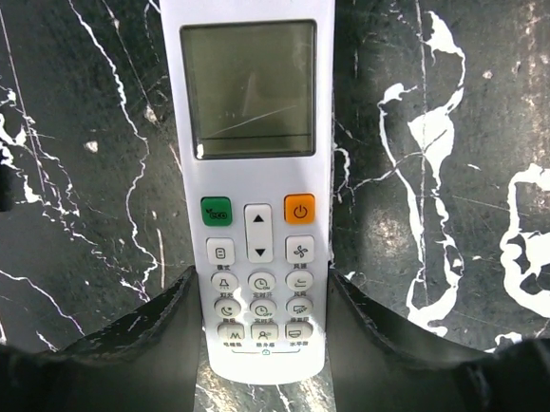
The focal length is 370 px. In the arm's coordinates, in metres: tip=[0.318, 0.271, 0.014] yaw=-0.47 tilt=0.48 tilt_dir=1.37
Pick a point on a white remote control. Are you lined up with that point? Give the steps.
White remote control: at (251, 61)
Where the gripper would land: (266, 280)
Gap right in the picture: about 0.001 m
Gap up in the picture: about 0.079 m
Picture right, in the arm's axes = (cos(yaw), sin(yaw)) = (cos(-0.47), sin(-0.47)) = (0.892, -0.453)
Picture up, in the arm's axes = (-sin(yaw), cos(yaw)) = (0.453, 0.892)
Move = gap right * picture right + gap up * picture up = 0.001 * (0.892, -0.453) + 0.079 * (0.453, 0.892) = (0.037, 0.070) m
Target = tip + move = (0.318, 0.271) + (0.037, 0.070) = (0.355, 0.341) m
Distance to move = sqrt(0.037^2 + 0.070^2) = 0.079 m
Lined up (within 0.02 m)? 0.079 >= 0.02, so no
